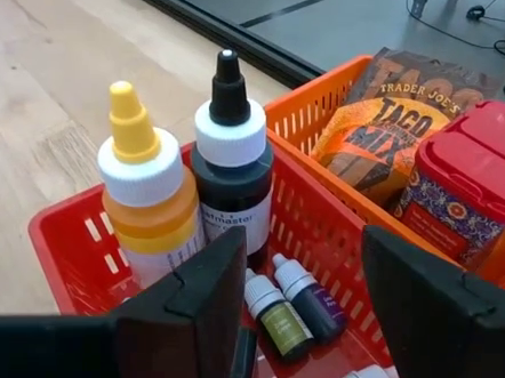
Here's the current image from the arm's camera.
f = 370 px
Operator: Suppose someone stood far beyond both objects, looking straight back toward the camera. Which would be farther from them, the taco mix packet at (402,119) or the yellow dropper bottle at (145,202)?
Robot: the yellow dropper bottle
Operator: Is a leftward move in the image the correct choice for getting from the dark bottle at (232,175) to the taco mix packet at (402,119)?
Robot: no
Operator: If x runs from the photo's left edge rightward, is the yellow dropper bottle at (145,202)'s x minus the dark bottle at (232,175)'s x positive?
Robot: no
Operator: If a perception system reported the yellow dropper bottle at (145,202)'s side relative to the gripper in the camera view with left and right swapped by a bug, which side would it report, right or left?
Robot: right
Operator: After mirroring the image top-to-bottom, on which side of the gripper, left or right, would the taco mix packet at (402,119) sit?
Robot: right
